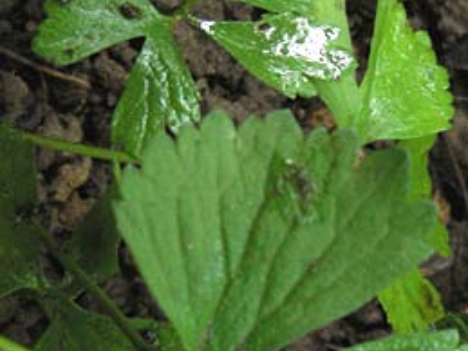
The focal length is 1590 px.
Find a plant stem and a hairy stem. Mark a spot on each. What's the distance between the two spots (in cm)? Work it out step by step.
Plant stem: pixel (116, 317), depth ≈ 23.4 cm
Hairy stem: pixel (78, 149), depth ≈ 27.5 cm
Difference in the image plane ≈ 3.0 cm
Depth difference = 27.5 - 23.4 = 4.1 cm
Total distance = √(difference in the image plane² + depth difference²) = √(3.0² + 4.1²) = 5.1 cm
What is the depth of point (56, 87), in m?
0.307
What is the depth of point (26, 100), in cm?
30.4
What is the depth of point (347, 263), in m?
0.222
